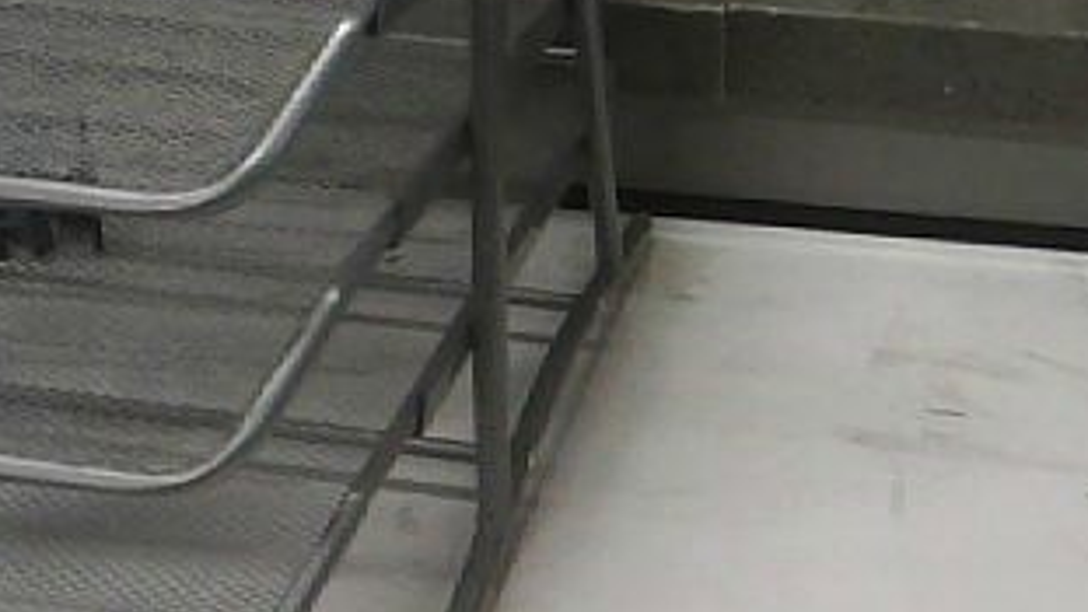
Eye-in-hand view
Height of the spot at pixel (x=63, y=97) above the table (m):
0.156
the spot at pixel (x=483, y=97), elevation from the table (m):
0.140
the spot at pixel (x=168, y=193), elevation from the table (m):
0.156
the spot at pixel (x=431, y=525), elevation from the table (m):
0.000
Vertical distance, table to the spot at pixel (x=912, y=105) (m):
0.062
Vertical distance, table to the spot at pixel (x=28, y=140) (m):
0.155
